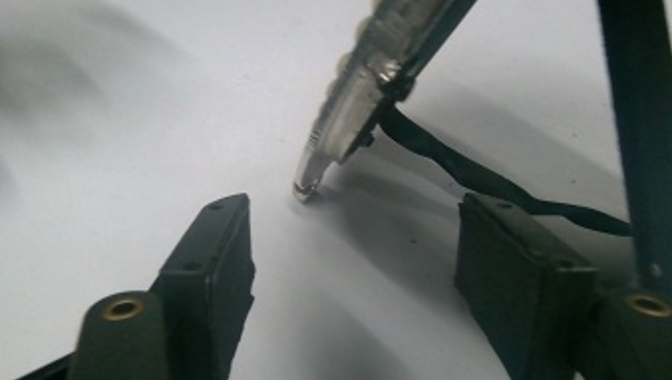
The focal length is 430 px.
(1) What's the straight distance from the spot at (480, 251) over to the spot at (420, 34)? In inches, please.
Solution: About 1.9 in
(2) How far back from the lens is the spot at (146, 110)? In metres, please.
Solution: About 0.204 m
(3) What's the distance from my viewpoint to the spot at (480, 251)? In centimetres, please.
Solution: About 9.0 cm
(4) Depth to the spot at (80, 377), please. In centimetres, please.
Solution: About 5.1 cm
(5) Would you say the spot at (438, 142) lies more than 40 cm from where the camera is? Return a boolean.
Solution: False
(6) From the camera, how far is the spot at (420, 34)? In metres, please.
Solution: About 0.098 m
